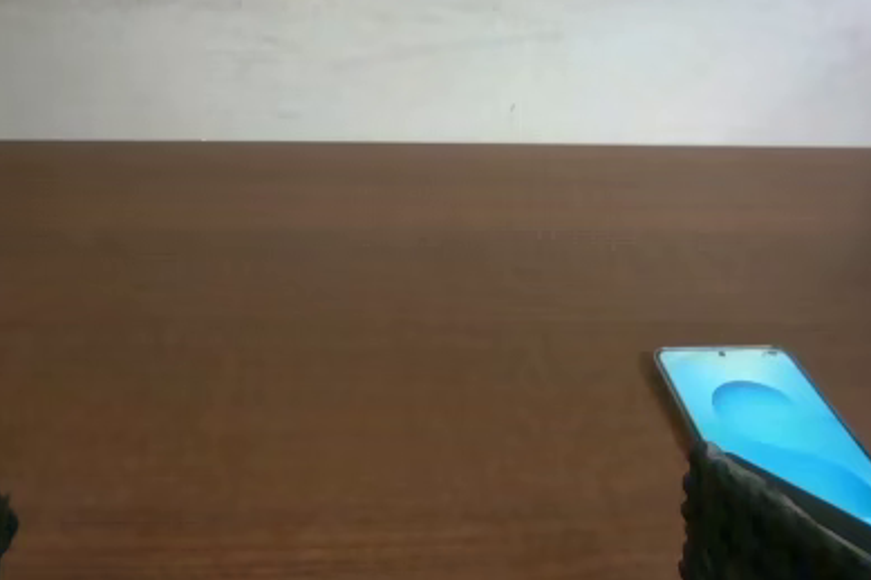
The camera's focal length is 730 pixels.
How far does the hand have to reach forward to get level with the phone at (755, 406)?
19.9 centimetres
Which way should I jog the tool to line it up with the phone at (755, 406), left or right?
Right
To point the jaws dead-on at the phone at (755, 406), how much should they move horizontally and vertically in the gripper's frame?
Right 19.0 centimetres / down 14.9 centimetres
